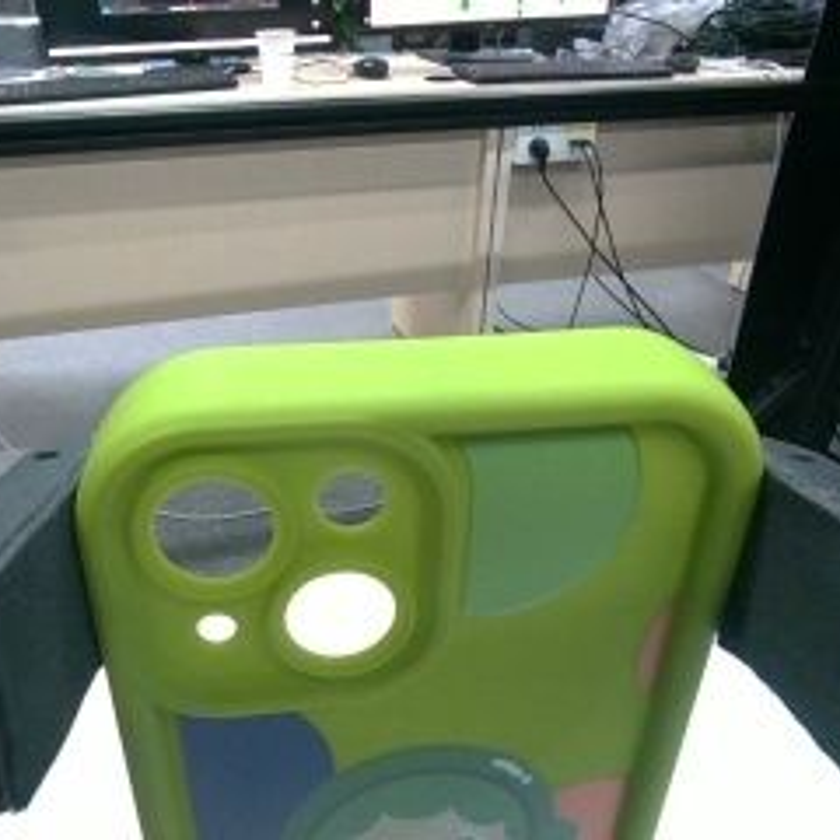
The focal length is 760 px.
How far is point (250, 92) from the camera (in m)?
1.360
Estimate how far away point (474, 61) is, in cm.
161.6
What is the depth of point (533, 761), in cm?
10.1
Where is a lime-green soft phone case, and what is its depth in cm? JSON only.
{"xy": [418, 680], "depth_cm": 9.2}
